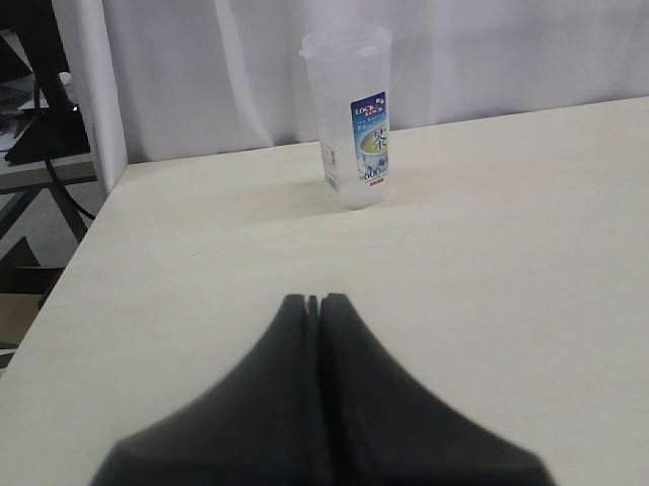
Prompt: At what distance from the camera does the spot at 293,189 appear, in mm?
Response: Approx. 576 millimeters.

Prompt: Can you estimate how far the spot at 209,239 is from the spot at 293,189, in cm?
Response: Approx. 11.9 centimeters.

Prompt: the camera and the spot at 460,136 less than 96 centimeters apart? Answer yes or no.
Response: Yes.

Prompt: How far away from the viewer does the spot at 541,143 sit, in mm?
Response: Approx. 602 millimeters.

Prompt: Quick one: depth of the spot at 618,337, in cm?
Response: Approx. 34.6 centimeters.

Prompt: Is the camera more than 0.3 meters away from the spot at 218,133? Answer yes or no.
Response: Yes.

